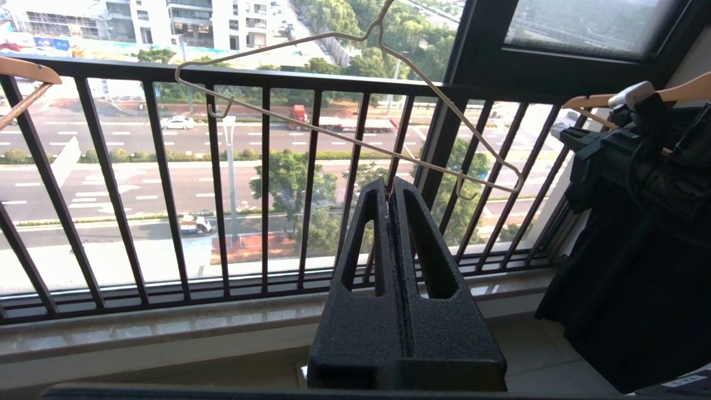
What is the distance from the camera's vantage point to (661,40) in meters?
1.01

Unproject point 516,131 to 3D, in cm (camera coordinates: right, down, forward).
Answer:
(49.4, -23.4, 114.8)

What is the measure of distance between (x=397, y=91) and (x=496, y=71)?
0.28 metres

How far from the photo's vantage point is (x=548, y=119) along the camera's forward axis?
1.15 metres

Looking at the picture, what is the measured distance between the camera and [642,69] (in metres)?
1.06

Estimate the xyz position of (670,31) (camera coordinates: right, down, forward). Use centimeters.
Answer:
(84.5, -47.6, 99.6)

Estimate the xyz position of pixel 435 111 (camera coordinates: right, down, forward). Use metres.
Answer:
(0.214, -0.265, 1.033)

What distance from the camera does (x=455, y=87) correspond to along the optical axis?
0.98 metres

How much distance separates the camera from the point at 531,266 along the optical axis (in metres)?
1.58

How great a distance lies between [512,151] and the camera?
1221 mm

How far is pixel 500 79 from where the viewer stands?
99.4 centimetres

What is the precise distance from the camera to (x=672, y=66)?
107.0 cm

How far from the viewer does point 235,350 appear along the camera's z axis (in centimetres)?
114.3
